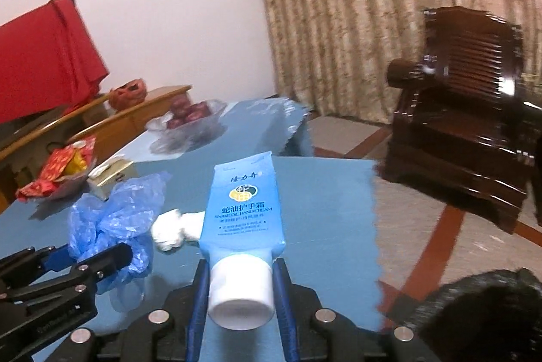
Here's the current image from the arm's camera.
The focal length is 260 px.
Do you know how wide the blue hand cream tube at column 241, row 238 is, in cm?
About 4.3 cm.
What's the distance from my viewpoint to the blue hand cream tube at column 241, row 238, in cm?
About 13.2 cm.
